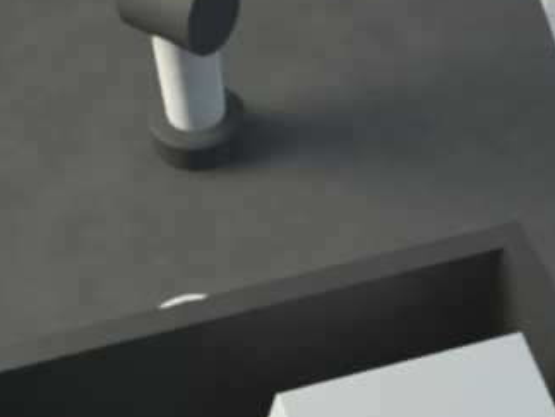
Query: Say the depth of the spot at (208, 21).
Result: About 69.3 centimeters
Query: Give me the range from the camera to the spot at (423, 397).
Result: About 36.0 centimeters
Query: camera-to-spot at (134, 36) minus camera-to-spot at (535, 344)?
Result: About 50.7 centimeters
